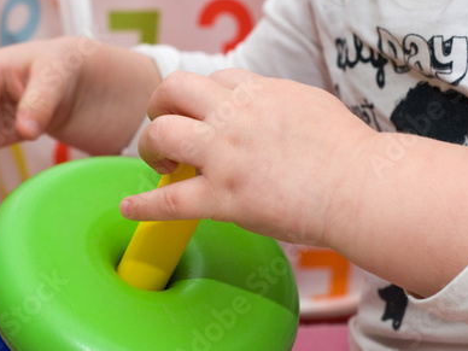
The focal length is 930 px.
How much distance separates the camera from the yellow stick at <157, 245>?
Approx. 35.4 cm.
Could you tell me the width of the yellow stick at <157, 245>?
Approx. 2.0 cm.
